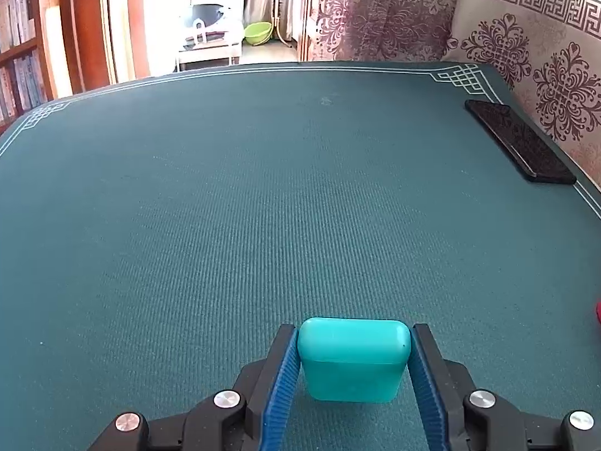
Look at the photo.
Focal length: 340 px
What's the teal case's width? Use cm. Tell me briefly. 3.6 cm or so.
Now find how far the black phone seen at x=527, y=150 is from the teal case seen at x=354, y=361. Use cm. Tell me briefly. Around 33.1 cm.
The teal case and the black phone: which one is nearer to the camera? Tell me briefly. The teal case, by the look of it.
